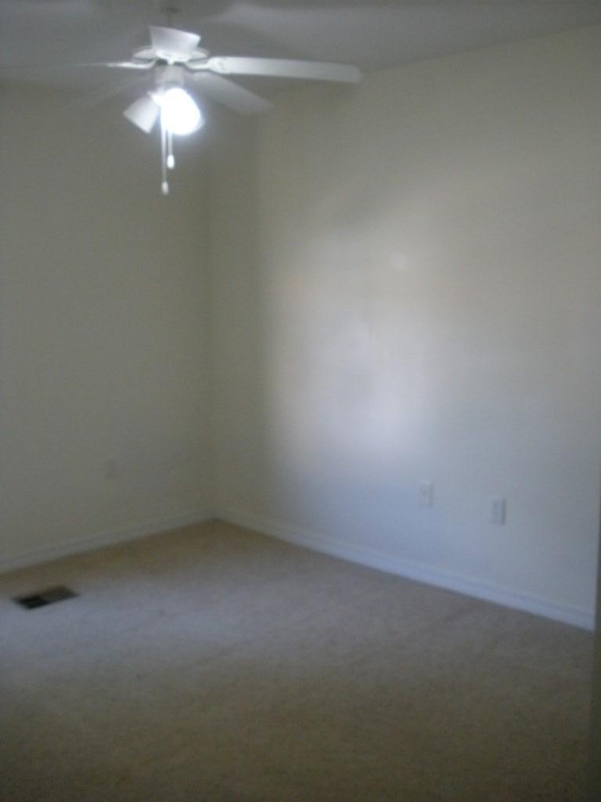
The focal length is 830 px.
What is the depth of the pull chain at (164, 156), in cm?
295.0
